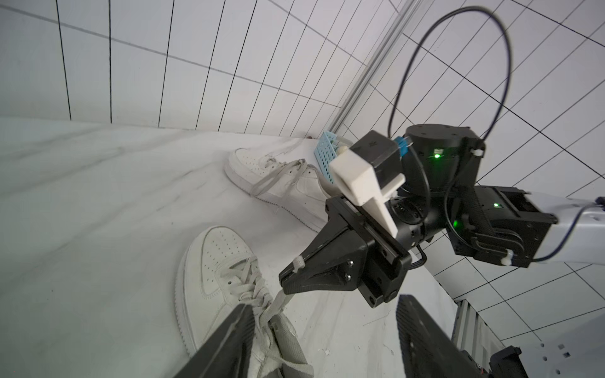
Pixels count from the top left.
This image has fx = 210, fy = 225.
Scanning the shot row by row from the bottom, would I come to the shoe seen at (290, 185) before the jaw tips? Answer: no
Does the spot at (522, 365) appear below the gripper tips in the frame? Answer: yes
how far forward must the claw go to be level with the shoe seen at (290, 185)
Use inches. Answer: 12.7
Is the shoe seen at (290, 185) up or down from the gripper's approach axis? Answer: down
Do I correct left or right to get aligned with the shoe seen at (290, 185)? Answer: left
